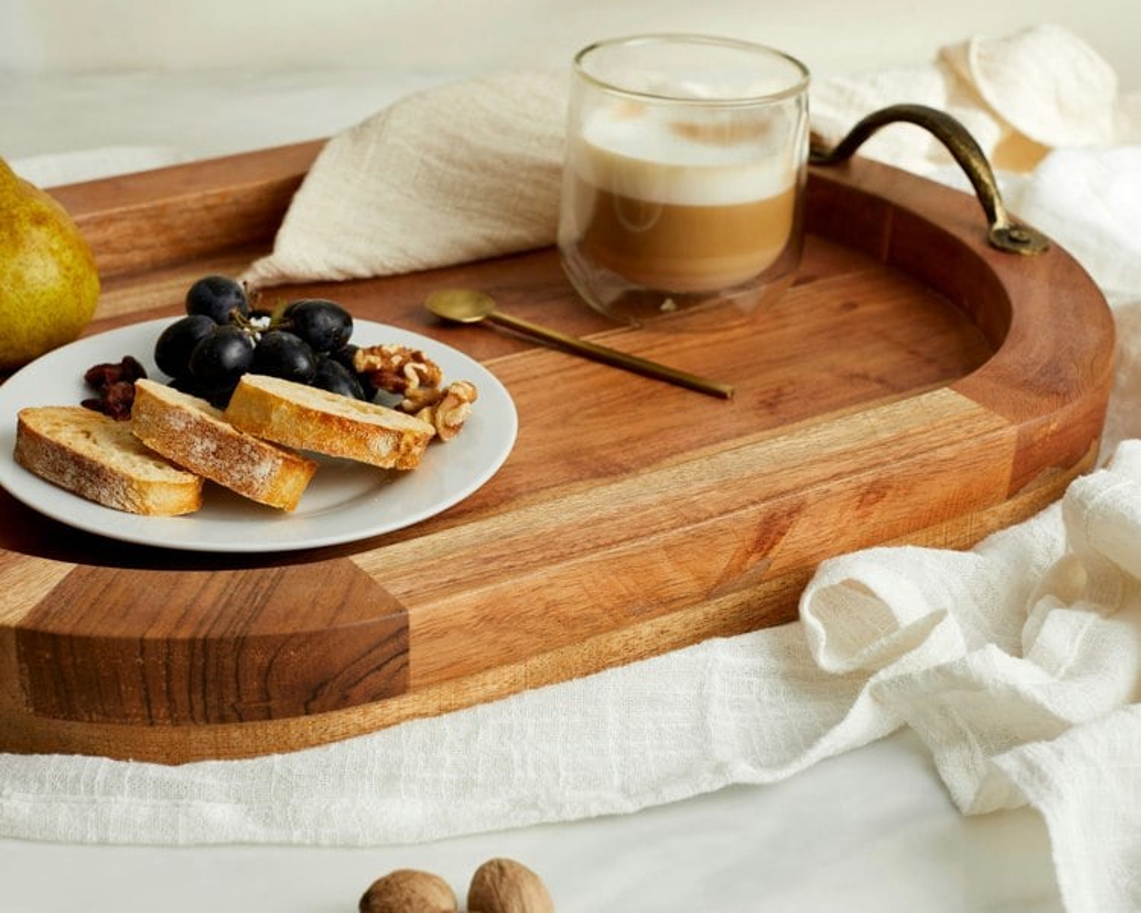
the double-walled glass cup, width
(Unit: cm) 8.9 centimeters
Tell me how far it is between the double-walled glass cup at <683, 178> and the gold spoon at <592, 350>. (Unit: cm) 7.1 centimeters
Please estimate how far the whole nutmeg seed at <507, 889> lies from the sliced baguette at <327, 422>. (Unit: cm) 17.7 centimeters
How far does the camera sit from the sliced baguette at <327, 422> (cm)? 76.1 centimeters
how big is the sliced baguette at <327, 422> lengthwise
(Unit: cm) 6.3 centimeters
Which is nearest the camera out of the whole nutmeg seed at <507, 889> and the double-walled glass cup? the whole nutmeg seed
